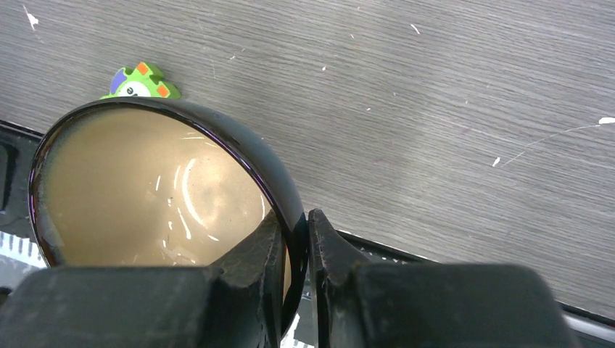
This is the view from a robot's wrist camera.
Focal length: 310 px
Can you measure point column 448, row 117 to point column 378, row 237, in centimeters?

Approximately 11.5 centimeters

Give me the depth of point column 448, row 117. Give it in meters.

Approximately 0.250 meters

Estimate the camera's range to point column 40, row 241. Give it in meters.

Approximately 0.139 meters

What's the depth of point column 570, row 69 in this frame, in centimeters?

Approximately 23.4 centimeters

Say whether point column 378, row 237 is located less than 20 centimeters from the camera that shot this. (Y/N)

N

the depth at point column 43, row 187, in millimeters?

Approximately 132 millimeters

